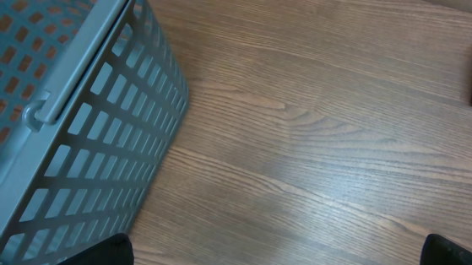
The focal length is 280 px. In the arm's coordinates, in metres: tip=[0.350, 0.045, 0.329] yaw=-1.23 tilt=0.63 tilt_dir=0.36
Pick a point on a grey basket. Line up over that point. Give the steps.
Grey basket: pixel (93, 79)
Where the gripper would land: (273, 212)
Gap right in the image ≈ -0.134 m
Gap up in the image ≈ 0.105 m
Image right, in the arm's axes = (cos(yaw), sin(yaw)) = (cos(-1.23), sin(-1.23)) = (0.334, -0.942)
Image up, in the arm's axes = (-sin(yaw), cos(yaw)) = (0.942, 0.334)
Move = gap right × image right + gap up × image up = -0.134 × (0.334, -0.942) + 0.105 × (0.942, 0.334) = (0.054, 0.161) m
Target = tip + move = (0.350, 0.045) + (0.054, 0.161) = (0.404, 0.206) m
Length of the move = √(0.054² + 0.161²) = 0.170 m
Already lined up (within 0.02 m)? 0.170 ≥ 0.02, so no
